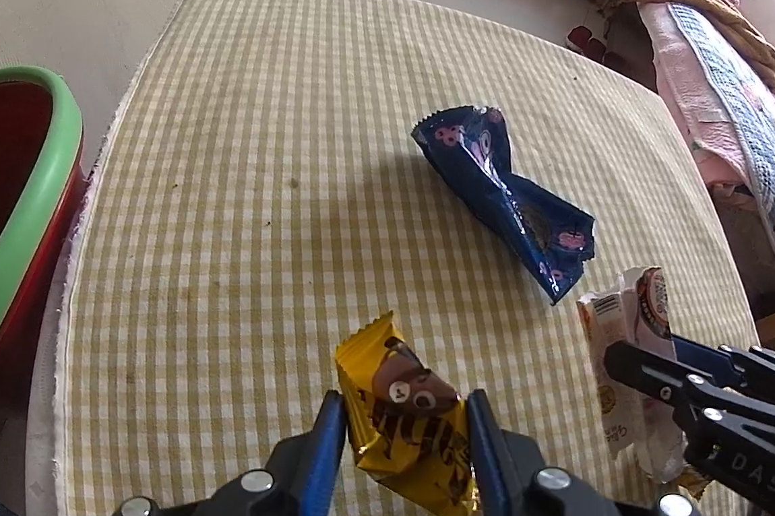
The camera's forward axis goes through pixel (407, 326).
What would the coordinates of the yellow snack wrapper be in the camera's reference frame (x forward, y right, z down), in centimeters?
(11.6, 0.1, 4.4)
